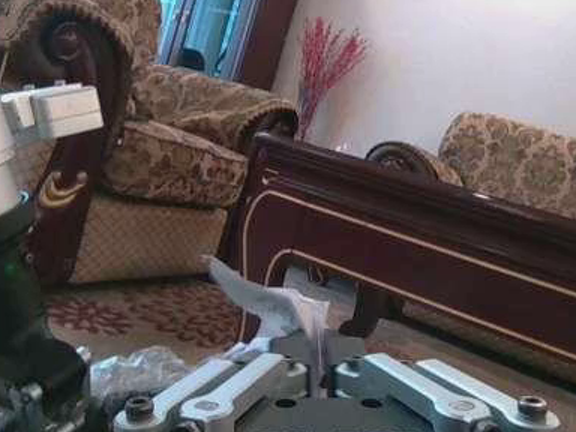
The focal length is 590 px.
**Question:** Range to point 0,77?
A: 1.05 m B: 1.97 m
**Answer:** A

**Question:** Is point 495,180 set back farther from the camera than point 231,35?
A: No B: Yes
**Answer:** A

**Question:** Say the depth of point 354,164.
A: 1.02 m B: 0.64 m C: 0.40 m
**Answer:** A

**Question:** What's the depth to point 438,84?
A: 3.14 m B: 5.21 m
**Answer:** A

